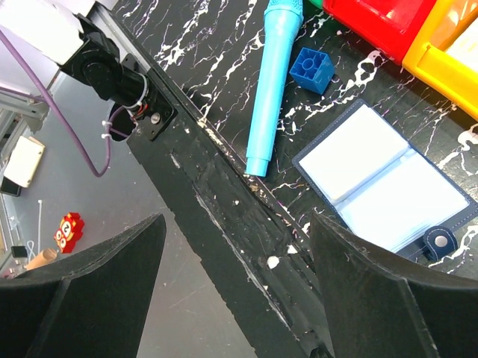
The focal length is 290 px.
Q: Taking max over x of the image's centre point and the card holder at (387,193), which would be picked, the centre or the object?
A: the object
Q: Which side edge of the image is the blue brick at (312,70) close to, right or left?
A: right
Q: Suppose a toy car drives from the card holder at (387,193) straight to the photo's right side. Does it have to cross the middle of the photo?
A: no
